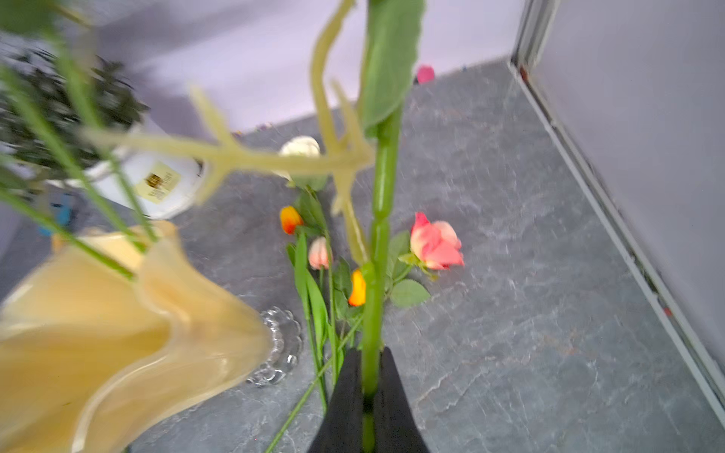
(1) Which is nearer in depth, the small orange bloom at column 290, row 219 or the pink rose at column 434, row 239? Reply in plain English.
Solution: Weighing the small orange bloom at column 290, row 219 against the pink rose at column 434, row 239 for camera distance, the nearer is the pink rose.
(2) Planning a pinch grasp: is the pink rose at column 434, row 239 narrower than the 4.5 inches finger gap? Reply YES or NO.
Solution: YES
